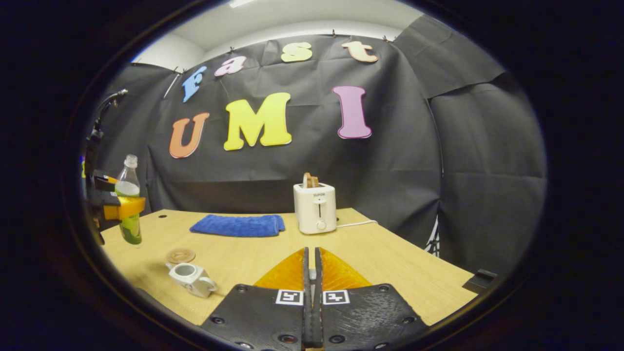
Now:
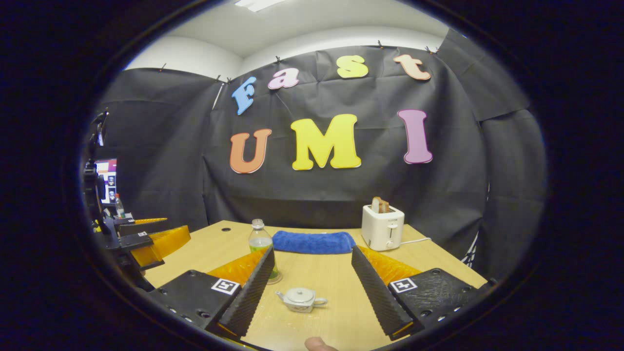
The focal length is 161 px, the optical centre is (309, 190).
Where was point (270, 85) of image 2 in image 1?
[216, 72]
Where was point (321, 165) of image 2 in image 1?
[252, 143]
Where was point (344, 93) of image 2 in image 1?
[283, 75]
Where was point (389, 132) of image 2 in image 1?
[323, 108]
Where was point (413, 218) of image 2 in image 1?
[356, 200]
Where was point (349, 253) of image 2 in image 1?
[274, 237]
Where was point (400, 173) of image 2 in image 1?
[334, 148]
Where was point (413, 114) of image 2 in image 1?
[350, 90]
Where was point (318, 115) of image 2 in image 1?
[253, 96]
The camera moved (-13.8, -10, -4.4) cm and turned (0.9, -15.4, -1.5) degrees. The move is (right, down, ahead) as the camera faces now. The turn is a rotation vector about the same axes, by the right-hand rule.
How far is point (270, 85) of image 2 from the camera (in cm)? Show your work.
In image 1: (216, 72)
Lens distortion: too large to triangulate
Depth ~ 84.8 cm
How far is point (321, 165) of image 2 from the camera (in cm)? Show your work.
In image 1: (252, 143)
Lens distortion: too large to triangulate
Depth ~ 81.0 cm
